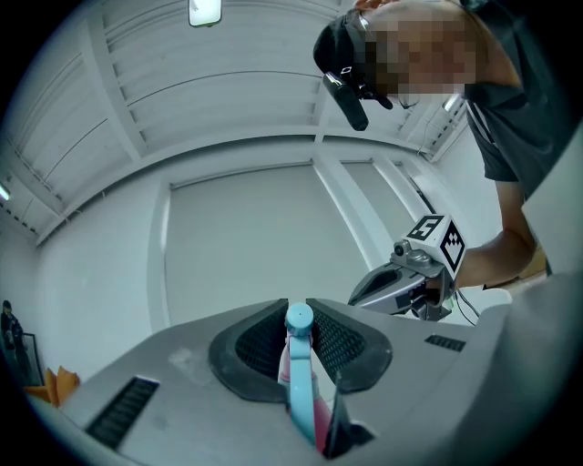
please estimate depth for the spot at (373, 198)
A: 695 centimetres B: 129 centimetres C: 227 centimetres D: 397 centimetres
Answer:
B
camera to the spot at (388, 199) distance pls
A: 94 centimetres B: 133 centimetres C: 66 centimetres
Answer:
B
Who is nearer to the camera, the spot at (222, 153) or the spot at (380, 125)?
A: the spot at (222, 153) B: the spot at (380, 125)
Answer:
A
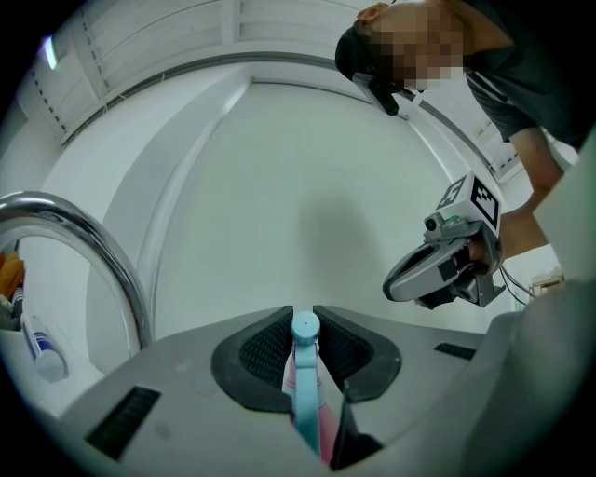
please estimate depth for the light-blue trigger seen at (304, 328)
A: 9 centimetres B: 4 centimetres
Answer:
A
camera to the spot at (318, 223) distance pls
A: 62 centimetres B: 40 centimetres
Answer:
B
